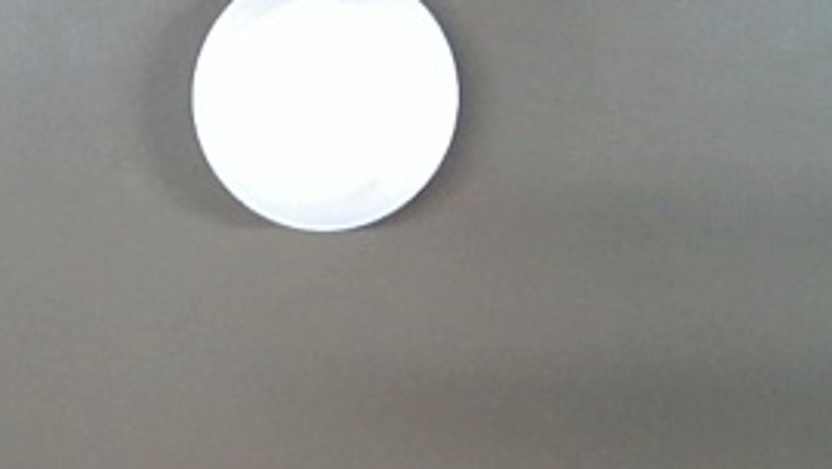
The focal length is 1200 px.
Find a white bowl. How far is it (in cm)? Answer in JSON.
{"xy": [325, 97], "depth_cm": 57.0}
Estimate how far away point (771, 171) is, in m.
0.583
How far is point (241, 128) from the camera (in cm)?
56.9
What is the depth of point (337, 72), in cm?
56.8
